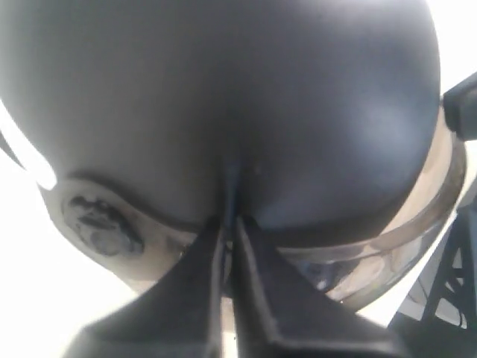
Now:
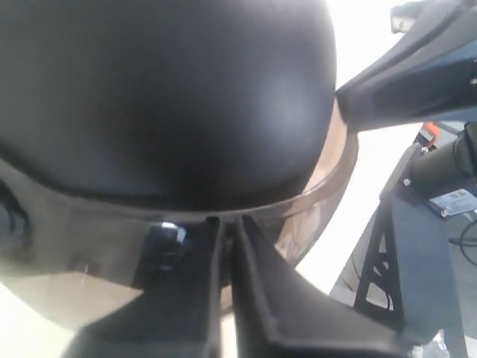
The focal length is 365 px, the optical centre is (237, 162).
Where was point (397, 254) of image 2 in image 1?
[474, 271]
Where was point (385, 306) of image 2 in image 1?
[457, 324]
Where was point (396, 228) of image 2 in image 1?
[474, 243]
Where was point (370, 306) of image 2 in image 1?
[440, 322]
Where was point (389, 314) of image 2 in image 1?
[458, 331]
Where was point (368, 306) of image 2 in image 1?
[437, 322]
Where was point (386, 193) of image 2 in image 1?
[463, 206]
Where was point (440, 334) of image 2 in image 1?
out of view
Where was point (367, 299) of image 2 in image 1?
[437, 315]
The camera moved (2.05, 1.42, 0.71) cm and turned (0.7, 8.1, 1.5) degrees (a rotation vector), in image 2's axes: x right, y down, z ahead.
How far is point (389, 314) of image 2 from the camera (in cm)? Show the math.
In image 1: (458, 331)
Lens distortion: small
Without the rotation = (458, 331) rotated by (-0.7, -8.1, -1.5) degrees = (398, 319)
Disparity in x = 398 - 389 = 9 px, too small to triangulate
Estimated depth ≈ 57.5 cm
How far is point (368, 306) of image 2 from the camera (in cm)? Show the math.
In image 1: (437, 322)
Lens distortion: small
Without the rotation = (437, 322) rotated by (-0.7, -8.1, -1.5) degrees = (379, 313)
Disparity in x = 379 - 368 = 11 px
Pixels from centre = 379 - 237 = 142 px
Depth = (focal length × move right - pixels from centre × move ahead) / disparity = (365 × 2.05 - 142 × 0.71) / 11 = (748.25 - 100.82) / 11 = 647.43 / 11 = 58.9 cm
